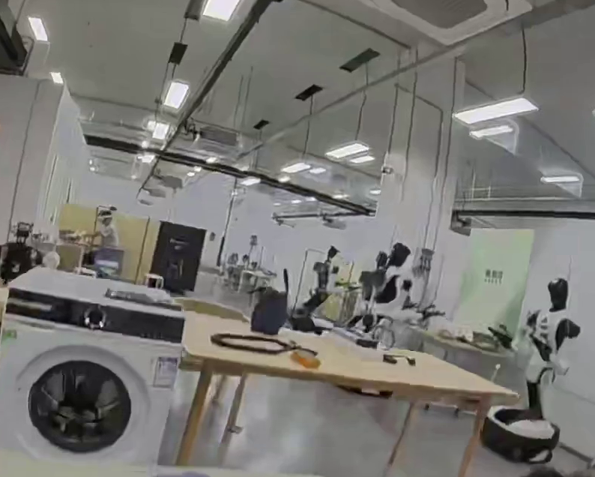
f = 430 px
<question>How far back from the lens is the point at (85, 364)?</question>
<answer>The camera is 118.5 centimetres from the point at (85, 364).</answer>
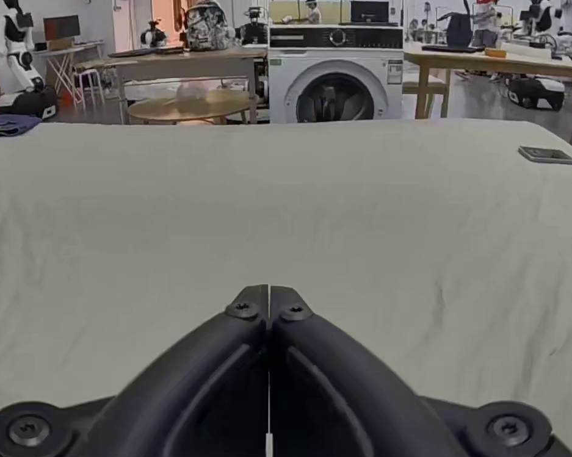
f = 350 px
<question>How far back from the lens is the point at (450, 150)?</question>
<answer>The camera is 76.5 centimetres from the point at (450, 150).</answer>
